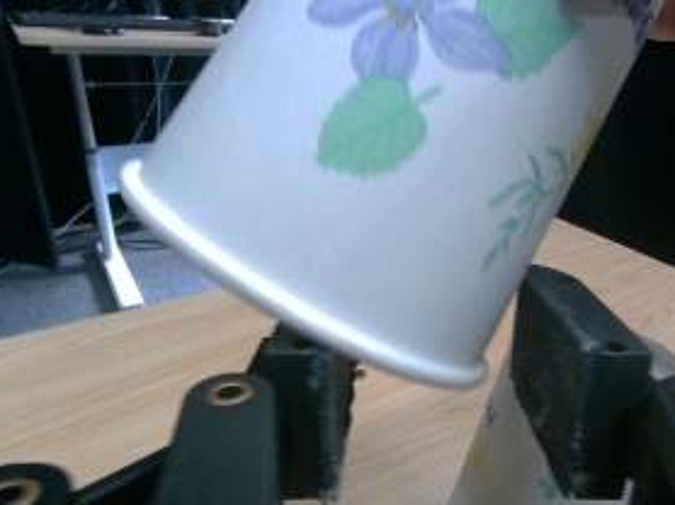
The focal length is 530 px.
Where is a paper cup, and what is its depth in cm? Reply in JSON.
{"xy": [355, 171], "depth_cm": 8.5}
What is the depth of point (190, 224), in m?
0.09
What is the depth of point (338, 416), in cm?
8.5
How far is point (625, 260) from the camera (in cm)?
64.3
